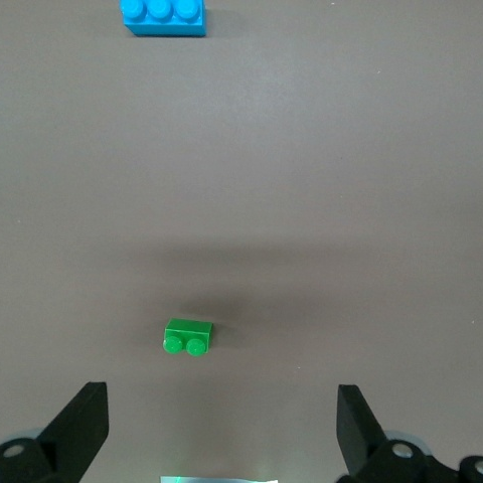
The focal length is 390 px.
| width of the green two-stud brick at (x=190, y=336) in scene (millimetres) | 63 |
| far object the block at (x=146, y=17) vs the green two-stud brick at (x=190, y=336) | green two-stud brick |
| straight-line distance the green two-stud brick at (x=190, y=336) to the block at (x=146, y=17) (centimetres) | 40.6 |
